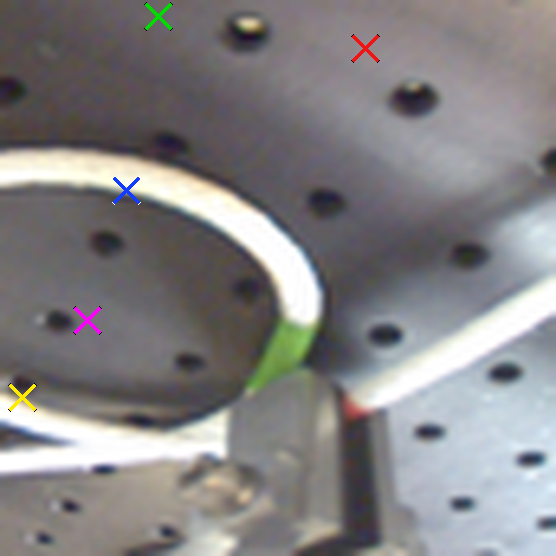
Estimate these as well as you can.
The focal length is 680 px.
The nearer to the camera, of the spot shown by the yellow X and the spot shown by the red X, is the spot shown by the red X.
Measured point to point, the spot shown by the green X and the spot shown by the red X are 26 mm apart.
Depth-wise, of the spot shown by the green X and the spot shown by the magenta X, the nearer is the spot shown by the green X.
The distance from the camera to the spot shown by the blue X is 127 mm.
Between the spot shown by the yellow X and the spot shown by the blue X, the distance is 67 mm.
